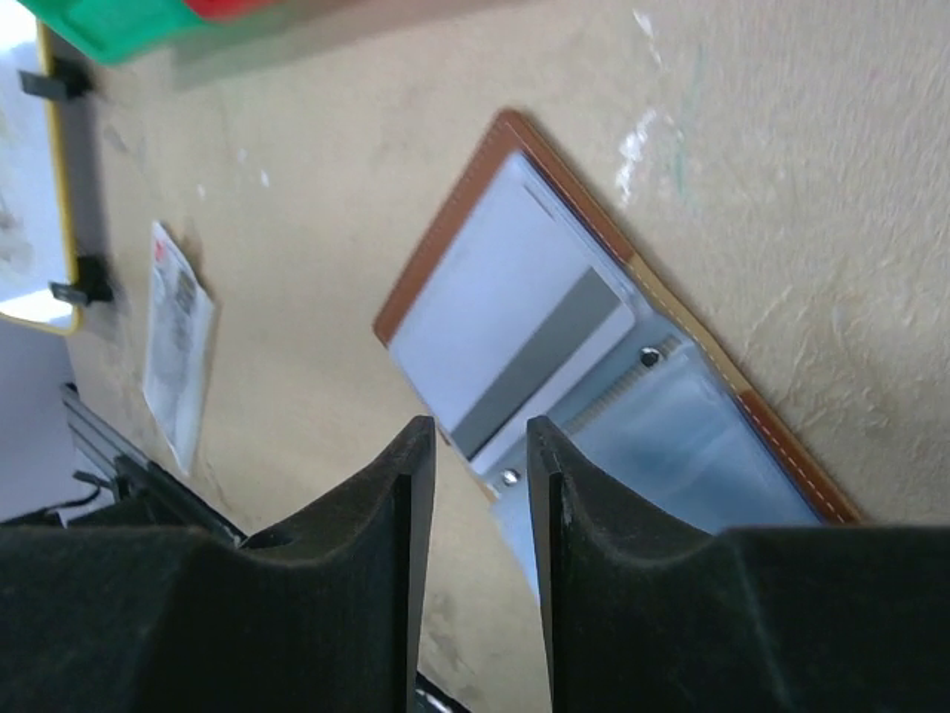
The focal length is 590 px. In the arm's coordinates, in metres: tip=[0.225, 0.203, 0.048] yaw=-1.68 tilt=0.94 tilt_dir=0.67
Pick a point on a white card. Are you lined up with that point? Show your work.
White card: pixel (498, 320)
Spot straight below the gripper: (554, 396)
Offset right in the image ≈ -0.021 m
Offset up in the image ≈ 0.020 m
Image right, in the arm's axes = (cos(yaw), sin(yaw)) = (cos(-1.68), sin(-1.68)) = (-0.109, -0.994)
Image up, in the arm's axes = (-sin(yaw), cos(yaw)) = (0.994, -0.109)
Move = offset right · image right + offset up · image up = -0.021 · (-0.109, -0.994) + 0.020 · (0.994, -0.109) = (0.022, 0.019) m
Goal = tip + move = (0.225, 0.203) + (0.022, 0.019) = (0.247, 0.222) m
Length of the move = √(0.022² + 0.019²) = 0.029 m
Lined up (within 0.02 m)? 0.029 ≥ 0.02, so no
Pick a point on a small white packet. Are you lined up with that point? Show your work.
Small white packet: pixel (178, 349)
Spot straight below the gripper: (554, 396)
Offset right in the image ≈ -0.300 m
Offset up in the image ≈ -0.039 m (measured in the arm's xy plane; from this camera angle, the point appears above the landing spot)
Image right, in the arm's axes = (cos(yaw), sin(yaw)) = (cos(-1.68), sin(-1.68)) = (-0.109, -0.994)
Image up, in the arm's axes = (-sin(yaw), cos(yaw)) = (0.994, -0.109)
Move = offset right · image right + offset up · image up = -0.300 · (-0.109, -0.994) + (-0.039) · (0.994, -0.109) = (-0.006, 0.302) m
Goal = tip + move = (0.225, 0.203) + (-0.006, 0.302) = (0.219, 0.505) m
Length of the move = √((-0.006)² + 0.302²) = 0.302 m
Lined up (within 0.02 m)? 0.302 ≥ 0.02, so no
